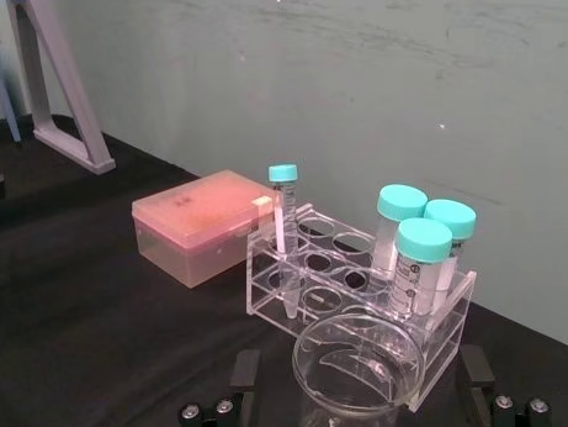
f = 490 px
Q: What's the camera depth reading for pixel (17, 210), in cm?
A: 53.5 centimeters.
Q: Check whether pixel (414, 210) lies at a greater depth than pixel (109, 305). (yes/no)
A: No.
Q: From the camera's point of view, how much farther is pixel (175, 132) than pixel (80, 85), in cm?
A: 52.3 centimeters.
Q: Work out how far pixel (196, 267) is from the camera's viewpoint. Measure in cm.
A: 42.2 centimeters.
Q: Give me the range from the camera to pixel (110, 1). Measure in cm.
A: 109.1 centimeters.
